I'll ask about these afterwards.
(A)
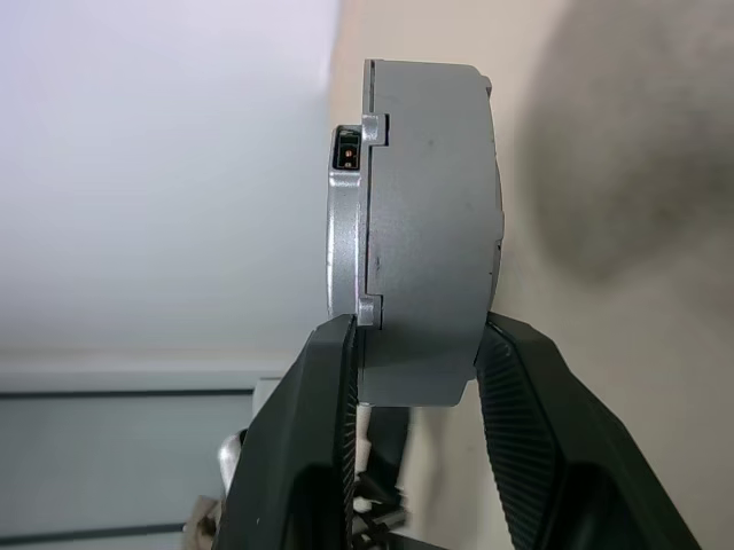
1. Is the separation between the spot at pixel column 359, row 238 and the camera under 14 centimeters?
yes
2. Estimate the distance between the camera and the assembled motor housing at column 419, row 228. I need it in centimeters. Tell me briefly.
8.6 centimeters.
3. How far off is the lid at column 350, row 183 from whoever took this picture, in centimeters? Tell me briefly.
9.7 centimeters or so.
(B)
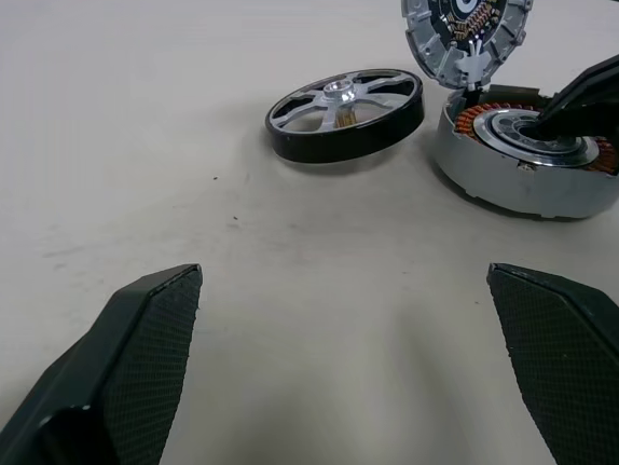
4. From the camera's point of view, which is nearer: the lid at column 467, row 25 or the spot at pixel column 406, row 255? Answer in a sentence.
That's the spot at pixel column 406, row 255.
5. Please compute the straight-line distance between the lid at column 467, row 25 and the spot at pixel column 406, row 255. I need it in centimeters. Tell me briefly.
About 13.9 centimeters.
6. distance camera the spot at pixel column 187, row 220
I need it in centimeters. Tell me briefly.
Looks like 18.5 centimeters.
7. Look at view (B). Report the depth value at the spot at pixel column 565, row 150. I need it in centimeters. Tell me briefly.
Somewhere near 19.9 centimeters.
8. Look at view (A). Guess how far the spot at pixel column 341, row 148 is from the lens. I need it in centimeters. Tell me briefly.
Looks like 10.1 centimeters.
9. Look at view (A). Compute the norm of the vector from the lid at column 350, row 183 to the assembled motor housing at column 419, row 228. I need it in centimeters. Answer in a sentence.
My estimate is 2.0 centimeters.
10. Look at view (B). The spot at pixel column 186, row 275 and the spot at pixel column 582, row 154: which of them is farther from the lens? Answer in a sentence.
The spot at pixel column 582, row 154 is the more distant one.
